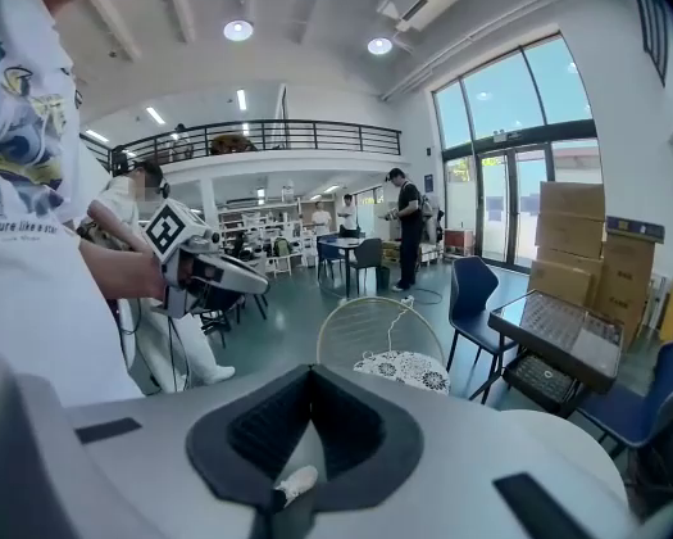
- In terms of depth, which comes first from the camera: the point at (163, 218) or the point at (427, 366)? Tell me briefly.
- The point at (163, 218) is closest.
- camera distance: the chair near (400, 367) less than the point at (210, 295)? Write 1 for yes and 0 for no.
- 0
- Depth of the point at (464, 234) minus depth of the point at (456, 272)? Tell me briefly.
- The point at (464, 234) is 226.4 cm farther back.
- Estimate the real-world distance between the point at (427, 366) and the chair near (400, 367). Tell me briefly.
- Around 10.7 cm, point to point.
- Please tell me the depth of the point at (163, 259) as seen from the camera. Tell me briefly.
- Approximately 21.0 cm.
